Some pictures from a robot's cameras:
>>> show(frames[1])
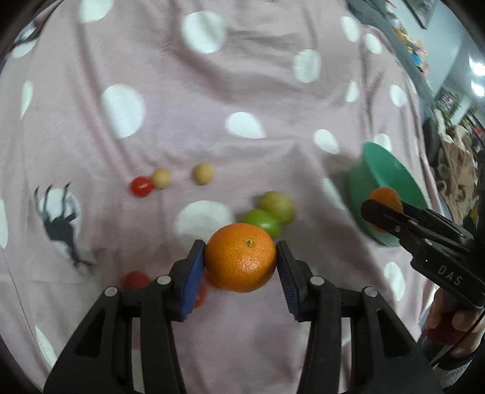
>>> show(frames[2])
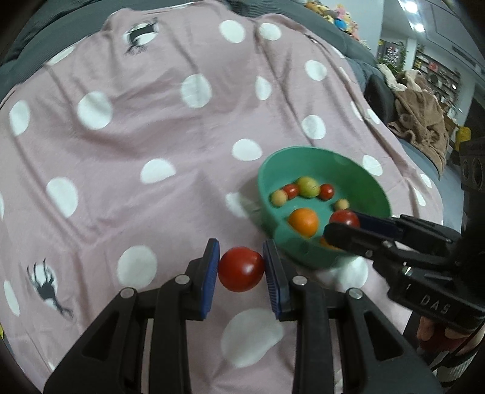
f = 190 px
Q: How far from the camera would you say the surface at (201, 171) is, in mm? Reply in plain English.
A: The depth is 319 millimetres.
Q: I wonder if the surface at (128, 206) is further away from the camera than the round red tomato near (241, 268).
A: yes
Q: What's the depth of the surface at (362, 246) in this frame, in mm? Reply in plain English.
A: Looks like 99 millimetres.
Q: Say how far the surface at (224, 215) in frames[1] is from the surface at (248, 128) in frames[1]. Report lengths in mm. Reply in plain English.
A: ~162 millimetres
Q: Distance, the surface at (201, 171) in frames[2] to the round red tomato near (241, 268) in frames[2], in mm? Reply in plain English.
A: I get 247 millimetres.
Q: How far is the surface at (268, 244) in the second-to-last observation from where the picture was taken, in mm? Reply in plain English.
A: The camera is 107 millimetres from the surface at (268, 244) in the second-to-last observation.
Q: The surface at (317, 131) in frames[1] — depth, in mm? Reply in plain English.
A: I'd estimate 382 millimetres.
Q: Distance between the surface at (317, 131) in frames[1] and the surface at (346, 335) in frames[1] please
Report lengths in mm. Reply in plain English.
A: Best guess: 393 millimetres.
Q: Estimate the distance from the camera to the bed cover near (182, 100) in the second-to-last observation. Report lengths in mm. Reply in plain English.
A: It's about 235 millimetres away.
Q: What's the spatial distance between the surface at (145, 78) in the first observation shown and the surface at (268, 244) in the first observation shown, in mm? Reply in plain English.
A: Roughly 256 millimetres in a straight line.
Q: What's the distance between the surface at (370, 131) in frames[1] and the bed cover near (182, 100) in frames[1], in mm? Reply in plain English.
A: I get 468 millimetres.
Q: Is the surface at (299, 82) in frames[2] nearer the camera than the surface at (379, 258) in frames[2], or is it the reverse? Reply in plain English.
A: The surface at (379, 258) in frames[2] is nearer the lens.
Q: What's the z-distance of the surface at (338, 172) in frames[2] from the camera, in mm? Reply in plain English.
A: Approximately 310 millimetres.
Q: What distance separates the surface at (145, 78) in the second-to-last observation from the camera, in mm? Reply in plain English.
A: Looks like 189 millimetres.
